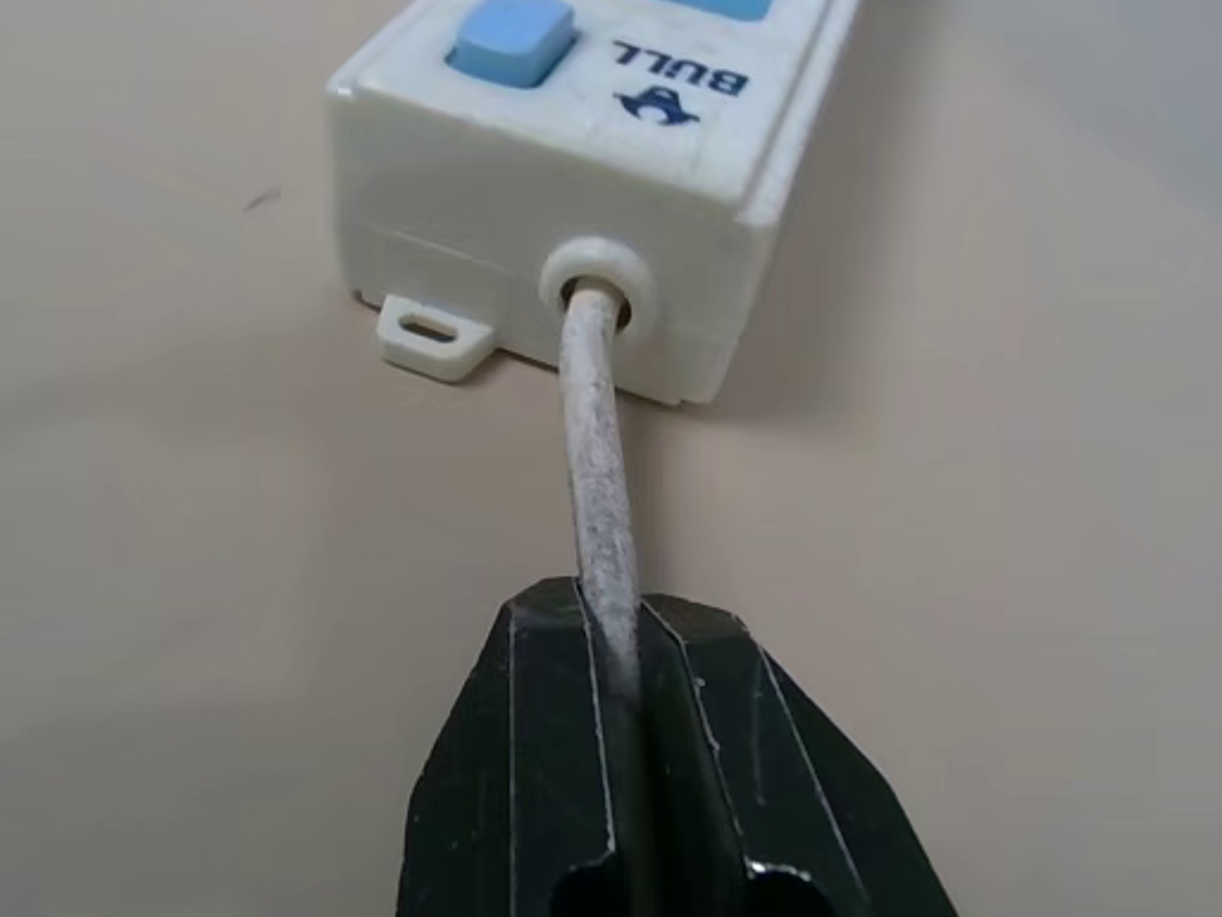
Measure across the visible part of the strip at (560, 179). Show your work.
True size ≈ 6.2 cm
Edge pixels: (334, 179), (794, 179)
Apparent size = 794 − 334 = 460 px
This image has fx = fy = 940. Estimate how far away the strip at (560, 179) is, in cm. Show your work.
Depth = focal length × true size / apparent size = 940 × 6.2 / 460 = 12.7 cm
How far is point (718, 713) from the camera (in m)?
0.07
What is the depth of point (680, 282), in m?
0.13
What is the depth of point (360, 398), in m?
0.14
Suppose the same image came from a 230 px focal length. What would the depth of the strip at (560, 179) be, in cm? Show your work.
Depth = focal length × true size / apparent size = 230 × 6.2 / 460 = 3.1 cm
